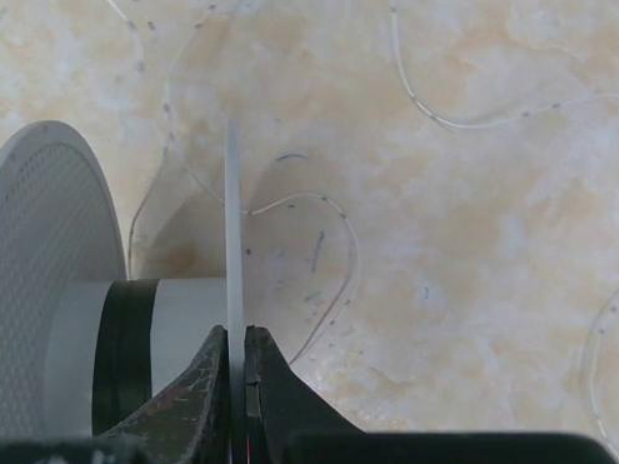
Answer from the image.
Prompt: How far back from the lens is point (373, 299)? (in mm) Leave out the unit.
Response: 312

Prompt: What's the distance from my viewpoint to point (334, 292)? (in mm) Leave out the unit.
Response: 311

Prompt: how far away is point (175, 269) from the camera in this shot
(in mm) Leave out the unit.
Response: 305

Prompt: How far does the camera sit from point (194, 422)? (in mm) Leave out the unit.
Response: 80

